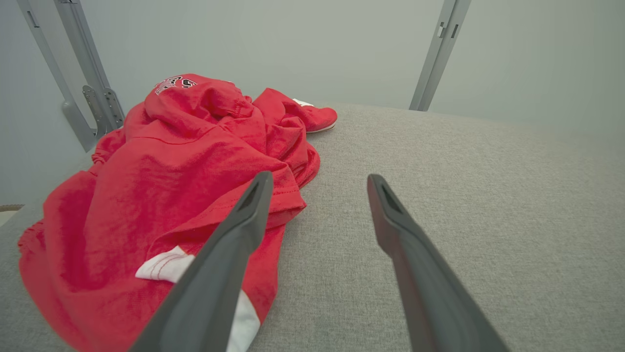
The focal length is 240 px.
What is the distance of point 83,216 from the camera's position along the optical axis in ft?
0.524

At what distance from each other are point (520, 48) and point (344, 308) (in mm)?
790

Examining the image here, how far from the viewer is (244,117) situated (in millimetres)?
228

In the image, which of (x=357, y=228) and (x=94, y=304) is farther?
(x=357, y=228)

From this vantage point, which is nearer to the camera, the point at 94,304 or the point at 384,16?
the point at 94,304

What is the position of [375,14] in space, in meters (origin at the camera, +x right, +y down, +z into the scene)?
(0.151, -0.368, 0.558)

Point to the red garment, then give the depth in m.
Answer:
(160,171), 0.163 m

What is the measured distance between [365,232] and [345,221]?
0.064ft

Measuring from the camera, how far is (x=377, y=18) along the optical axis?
1.850ft

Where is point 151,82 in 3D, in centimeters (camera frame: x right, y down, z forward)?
(-42.2, -22.2, 60.4)

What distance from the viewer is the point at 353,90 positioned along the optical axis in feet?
2.206

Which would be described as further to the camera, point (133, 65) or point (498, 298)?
point (133, 65)

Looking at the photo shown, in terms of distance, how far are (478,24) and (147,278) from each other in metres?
0.787

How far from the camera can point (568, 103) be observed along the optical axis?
0.676 meters

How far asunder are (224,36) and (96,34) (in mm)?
295

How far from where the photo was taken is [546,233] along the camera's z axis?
0.703 feet

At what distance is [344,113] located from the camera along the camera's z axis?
37.9 centimetres

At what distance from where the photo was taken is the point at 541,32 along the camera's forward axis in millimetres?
564
